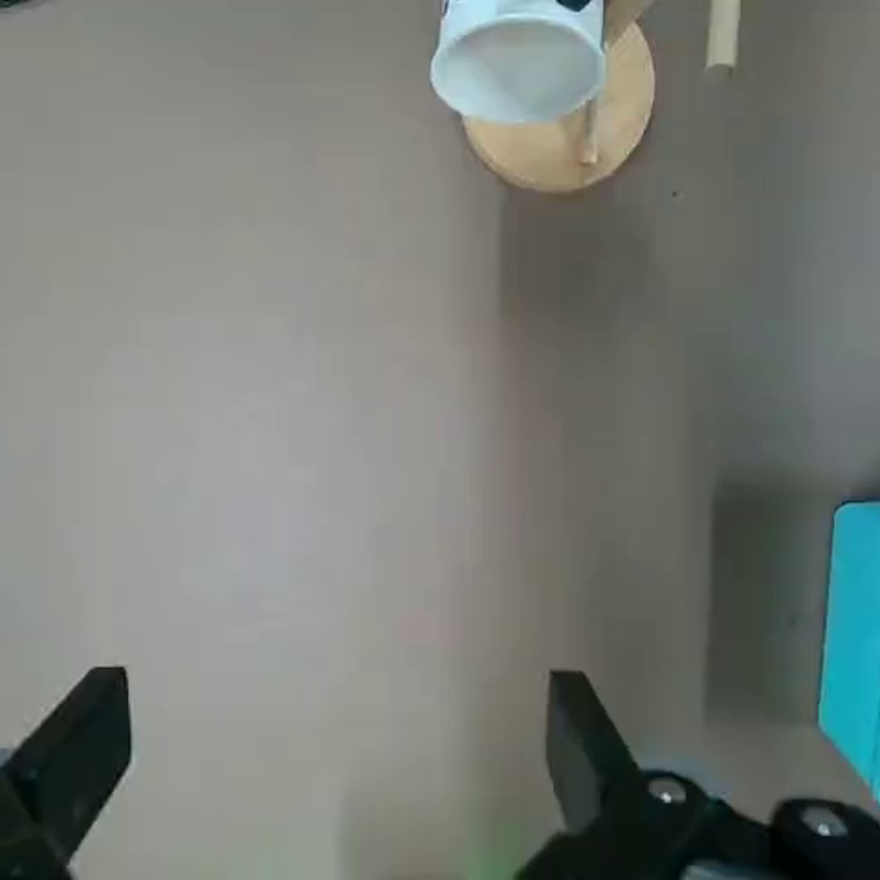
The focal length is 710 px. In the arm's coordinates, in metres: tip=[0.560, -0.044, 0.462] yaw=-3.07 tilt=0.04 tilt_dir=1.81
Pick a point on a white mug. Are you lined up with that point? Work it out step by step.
White mug: at (514, 59)
Where the gripper would land: (376, 419)
Error right in the picture: about 0.075 m
Error up in the picture: about 0.212 m
Picture right, in the arm's axes = (cos(yaw), sin(yaw)) = (cos(-3.07), sin(-3.07)) = (-0.997, -0.072)
Picture up, in the arm's axes = (-sin(yaw), cos(yaw)) = (0.072, -0.997)
Move = error right * picture right + error up * picture up = 0.075 * (-0.997, -0.072) + 0.212 * (0.072, -0.997) = (-0.060, -0.217) m
Goal = tip + move = (0.560, -0.044) + (-0.060, -0.217) = (0.500, -0.261) m
Length of the move = sqrt((-0.060)^2 + (-0.217)^2) = 0.225 m
Lined up (within 0.02 m)? 0.225 >= 0.02, so no
